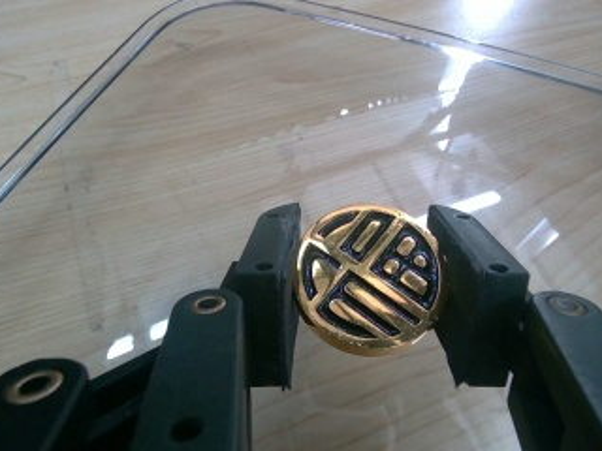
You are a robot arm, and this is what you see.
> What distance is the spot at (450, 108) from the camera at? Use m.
0.192 m
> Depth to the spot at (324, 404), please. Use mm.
125 mm
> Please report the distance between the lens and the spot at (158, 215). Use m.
0.164 m
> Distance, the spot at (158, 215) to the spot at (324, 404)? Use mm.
95 mm
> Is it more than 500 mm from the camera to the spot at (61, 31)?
no
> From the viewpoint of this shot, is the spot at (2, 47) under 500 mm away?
yes
